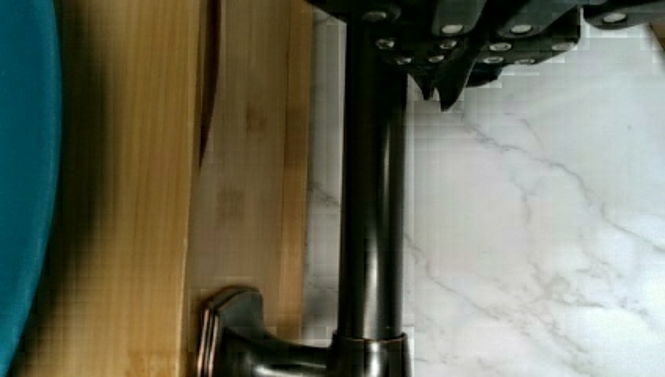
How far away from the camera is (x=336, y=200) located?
0.23m
